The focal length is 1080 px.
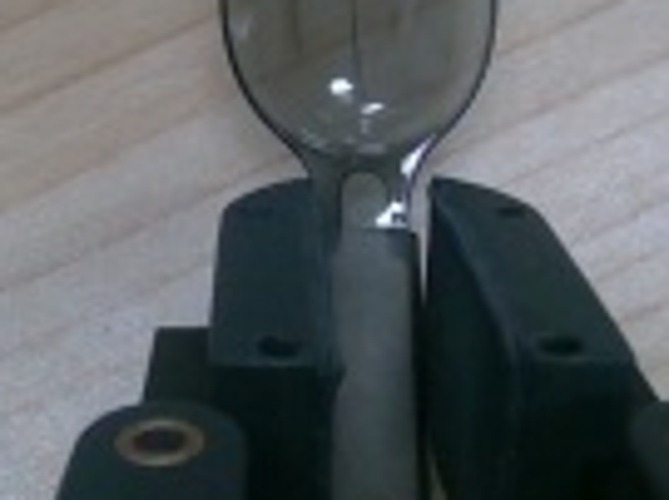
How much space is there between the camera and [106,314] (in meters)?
0.117

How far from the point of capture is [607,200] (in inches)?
4.97

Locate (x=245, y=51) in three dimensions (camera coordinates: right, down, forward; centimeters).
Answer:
(-0.9, -2.0, 10.8)

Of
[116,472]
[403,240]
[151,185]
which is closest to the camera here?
[116,472]

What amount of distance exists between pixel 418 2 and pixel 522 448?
5.0cm

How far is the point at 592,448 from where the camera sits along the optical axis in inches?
3.04

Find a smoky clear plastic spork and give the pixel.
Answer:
(359, 22)

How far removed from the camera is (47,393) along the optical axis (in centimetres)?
11.4

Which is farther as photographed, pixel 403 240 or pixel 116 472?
pixel 403 240

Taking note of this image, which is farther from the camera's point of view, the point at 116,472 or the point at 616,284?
the point at 616,284

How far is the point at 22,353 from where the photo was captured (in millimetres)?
115

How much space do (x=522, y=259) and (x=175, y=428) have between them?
3.2cm

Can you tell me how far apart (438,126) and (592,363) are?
3.5 cm

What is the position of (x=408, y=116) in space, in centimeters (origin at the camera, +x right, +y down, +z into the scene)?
(0.7, -1.3, 10.4)

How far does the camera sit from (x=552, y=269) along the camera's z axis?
0.087 m

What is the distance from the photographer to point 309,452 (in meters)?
0.077

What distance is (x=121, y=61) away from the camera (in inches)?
5.02
